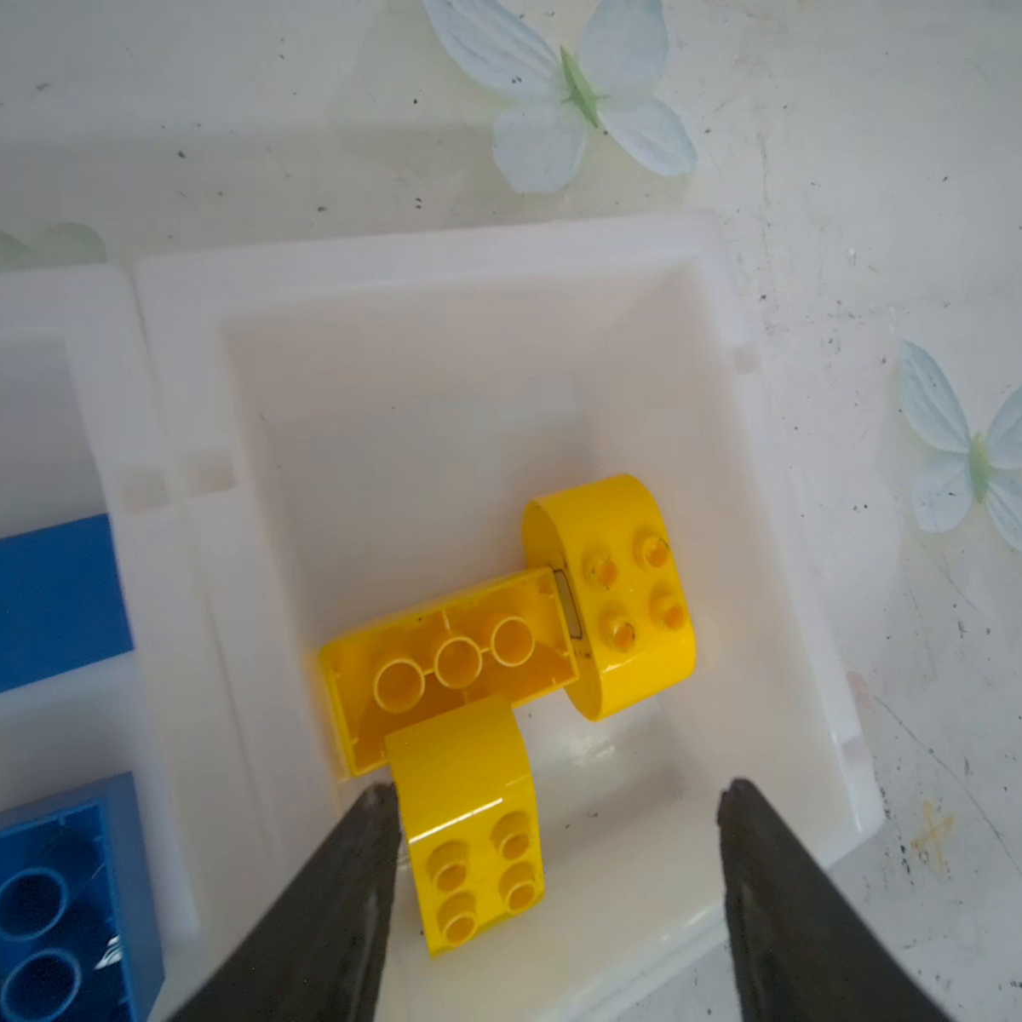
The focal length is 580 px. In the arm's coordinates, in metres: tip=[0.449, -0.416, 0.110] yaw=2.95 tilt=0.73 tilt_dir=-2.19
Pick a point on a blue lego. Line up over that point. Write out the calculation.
Blue lego: pixel (34, 885)
Where the gripper would land: (486, 753)
Offset right in the picture: about -0.093 m
Offset up in the picture: about -0.021 m
Picture right, in the arm's axes = (cos(yaw), sin(yaw)) = (cos(2.95), sin(2.95)) = (-0.982, 0.190)
Picture up, in the arm's axes = (-sin(yaw), cos(yaw)) = (-0.190, -0.982)
Move = offset right * picture right + offset up * picture up = -0.093 * (-0.982, 0.190) + (-0.021) * (-0.190, -0.982) = (0.095, 0.003) m
New position = tip + move = (0.449, -0.416) + (0.095, 0.003) = (0.544, -0.413) m
Length of the move = sqrt(0.095^2 + 0.003^2) = 0.095 m
Lined up before moving (within 0.02 m)? 0.095 >= 0.02, so no
